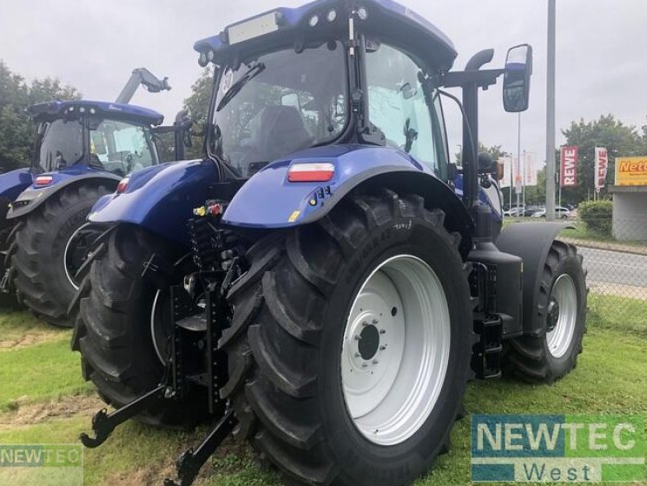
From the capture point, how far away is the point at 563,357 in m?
4.37

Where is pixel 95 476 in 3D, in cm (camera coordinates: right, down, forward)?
(-125, 127, 284)

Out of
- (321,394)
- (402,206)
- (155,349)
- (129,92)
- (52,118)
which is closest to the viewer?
(321,394)

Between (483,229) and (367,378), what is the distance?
1567mm

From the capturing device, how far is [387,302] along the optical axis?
2910 millimetres

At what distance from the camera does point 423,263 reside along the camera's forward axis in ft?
9.07

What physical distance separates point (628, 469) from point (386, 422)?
4.66 feet

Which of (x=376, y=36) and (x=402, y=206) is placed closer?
(x=402, y=206)

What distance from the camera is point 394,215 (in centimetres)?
246

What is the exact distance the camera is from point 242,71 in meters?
3.29

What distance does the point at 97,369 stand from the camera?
291 centimetres

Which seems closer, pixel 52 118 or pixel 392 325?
pixel 392 325

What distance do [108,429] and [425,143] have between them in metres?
2.58

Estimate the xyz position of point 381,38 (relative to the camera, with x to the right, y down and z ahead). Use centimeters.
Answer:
(34, -120, 307)

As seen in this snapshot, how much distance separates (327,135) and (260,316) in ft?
3.87

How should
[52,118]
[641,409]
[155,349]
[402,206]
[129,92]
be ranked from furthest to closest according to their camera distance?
[129,92] > [52,118] > [641,409] > [155,349] > [402,206]

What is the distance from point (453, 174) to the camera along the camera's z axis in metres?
3.85

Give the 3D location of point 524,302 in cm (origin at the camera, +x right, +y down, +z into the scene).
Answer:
(150, 44, 391)

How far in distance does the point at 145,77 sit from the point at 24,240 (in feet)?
14.2

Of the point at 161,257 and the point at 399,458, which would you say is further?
the point at 161,257

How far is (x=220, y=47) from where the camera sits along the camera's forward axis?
3314 mm

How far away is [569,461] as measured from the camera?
298cm

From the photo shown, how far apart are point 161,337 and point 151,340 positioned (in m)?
0.07
